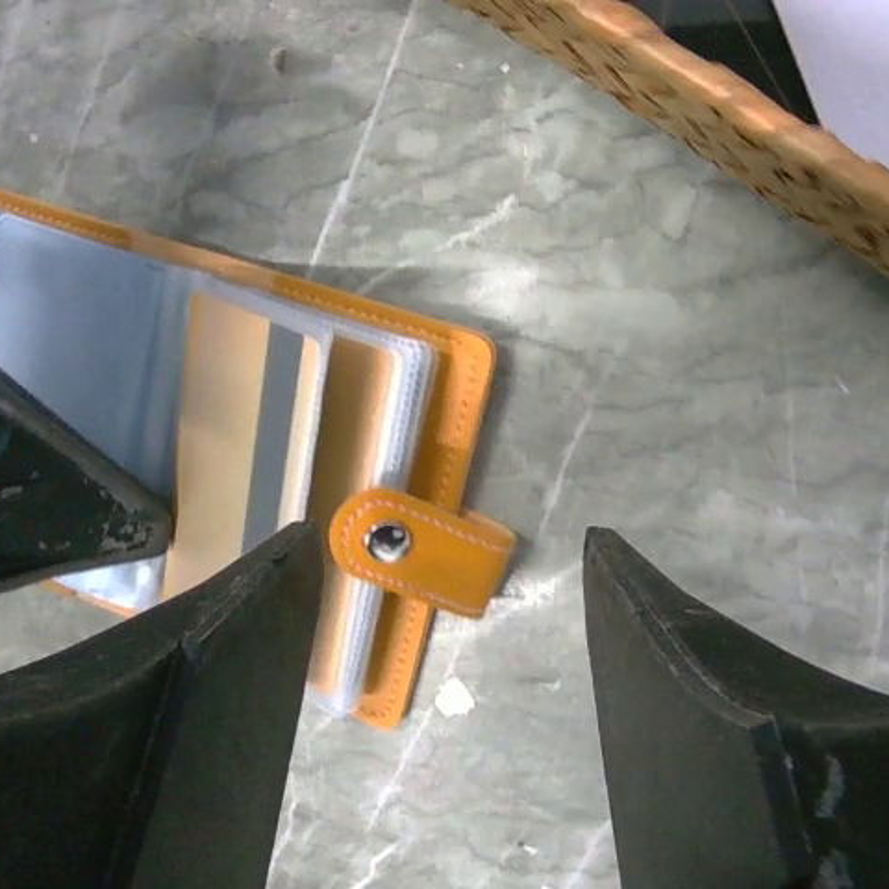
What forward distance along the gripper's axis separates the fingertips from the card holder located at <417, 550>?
~13 millimetres.
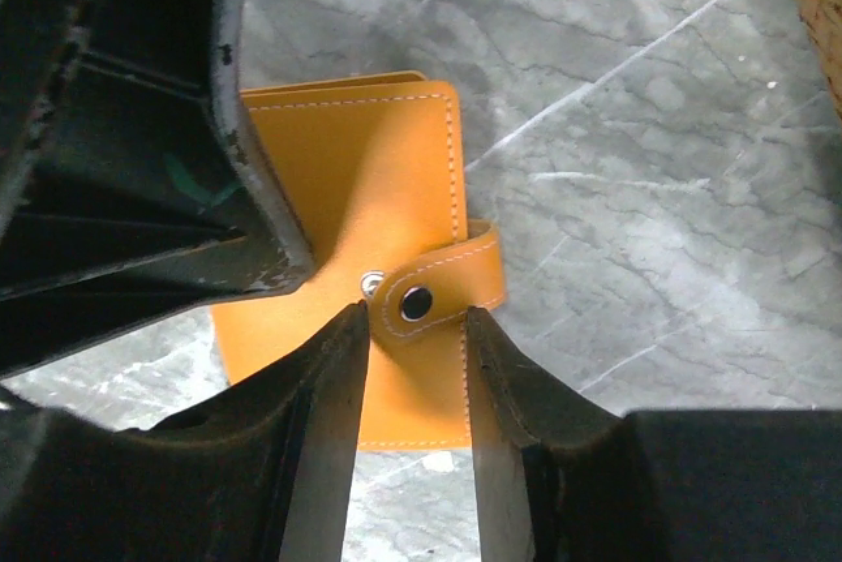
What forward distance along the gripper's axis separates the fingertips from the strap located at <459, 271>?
~7 millimetres.
